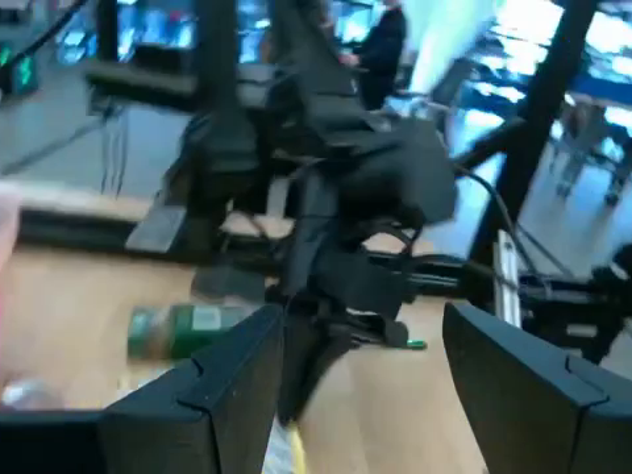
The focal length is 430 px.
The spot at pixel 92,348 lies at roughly 37.6 centimetres from the camera.
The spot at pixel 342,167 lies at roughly 31.2 centimetres from the camera.
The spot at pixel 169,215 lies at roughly 56.9 centimetres from the camera.
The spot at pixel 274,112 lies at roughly 34.4 centimetres from the camera.
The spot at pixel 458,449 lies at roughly 34.5 centimetres from the camera.
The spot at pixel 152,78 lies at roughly 83.3 centimetres from the camera.
